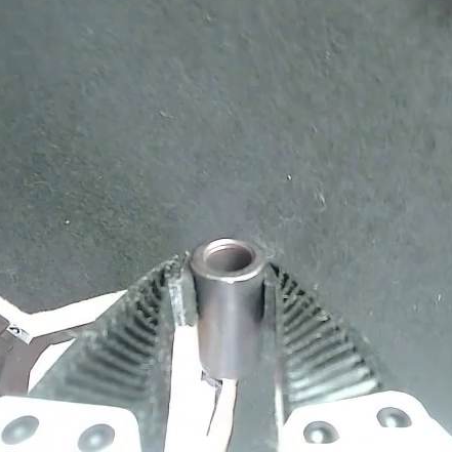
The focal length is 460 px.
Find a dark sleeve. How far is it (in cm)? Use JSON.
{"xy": [229, 314], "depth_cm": 12.2}
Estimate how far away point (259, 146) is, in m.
0.242
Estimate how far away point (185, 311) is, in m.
0.120
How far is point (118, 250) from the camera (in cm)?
25.3
